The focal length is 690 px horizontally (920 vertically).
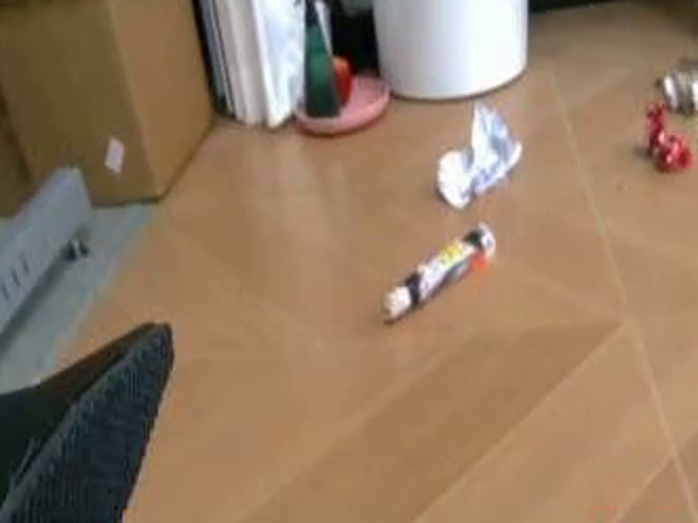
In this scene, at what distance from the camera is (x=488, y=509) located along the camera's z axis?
0.65 meters

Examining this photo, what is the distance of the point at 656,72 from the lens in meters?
1.42

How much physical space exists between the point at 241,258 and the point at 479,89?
0.65 meters

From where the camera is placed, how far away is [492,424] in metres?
0.74

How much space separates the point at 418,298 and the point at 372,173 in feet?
1.35

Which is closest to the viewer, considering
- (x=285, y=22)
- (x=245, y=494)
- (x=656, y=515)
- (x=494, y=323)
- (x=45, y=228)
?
(x=656, y=515)

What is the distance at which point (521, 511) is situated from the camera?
63.9cm

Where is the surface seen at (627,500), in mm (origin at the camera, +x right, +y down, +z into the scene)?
(268, 172, 627)

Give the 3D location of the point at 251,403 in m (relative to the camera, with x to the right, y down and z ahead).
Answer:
(-0.117, 0.132, 0.835)

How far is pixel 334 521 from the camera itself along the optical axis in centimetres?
67.2

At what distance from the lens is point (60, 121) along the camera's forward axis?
4.275 ft

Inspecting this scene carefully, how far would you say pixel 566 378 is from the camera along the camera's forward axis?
77.1 centimetres

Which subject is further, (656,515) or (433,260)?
(433,260)

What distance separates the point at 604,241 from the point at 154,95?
0.85 meters

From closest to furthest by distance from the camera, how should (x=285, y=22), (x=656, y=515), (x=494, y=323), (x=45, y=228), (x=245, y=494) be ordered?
(x=656, y=515), (x=245, y=494), (x=494, y=323), (x=45, y=228), (x=285, y=22)

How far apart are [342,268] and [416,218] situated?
0.15 meters

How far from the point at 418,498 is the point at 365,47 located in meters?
1.30

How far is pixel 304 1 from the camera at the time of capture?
142.1 centimetres

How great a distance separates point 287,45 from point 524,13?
522 mm

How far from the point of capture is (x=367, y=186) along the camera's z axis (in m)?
1.24

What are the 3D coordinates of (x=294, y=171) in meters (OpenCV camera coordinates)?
(-0.103, -0.127, 1.350)

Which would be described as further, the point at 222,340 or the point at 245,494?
the point at 222,340

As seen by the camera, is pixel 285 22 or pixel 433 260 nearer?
pixel 433 260
